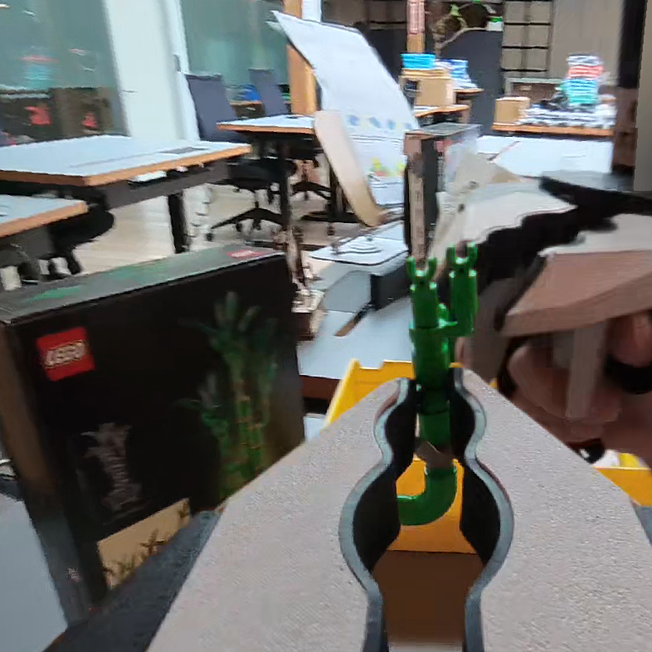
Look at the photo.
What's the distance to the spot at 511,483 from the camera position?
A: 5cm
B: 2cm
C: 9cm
C
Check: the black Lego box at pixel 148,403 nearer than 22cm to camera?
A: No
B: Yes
A
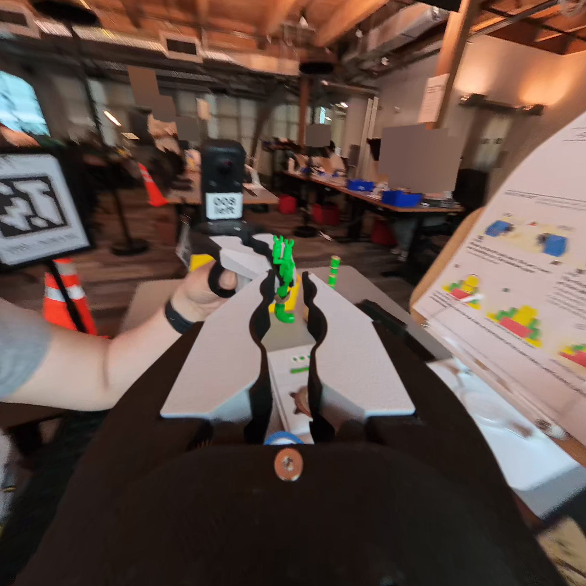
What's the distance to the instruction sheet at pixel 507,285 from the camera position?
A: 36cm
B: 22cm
A
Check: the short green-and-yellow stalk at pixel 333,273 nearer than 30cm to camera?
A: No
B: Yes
A
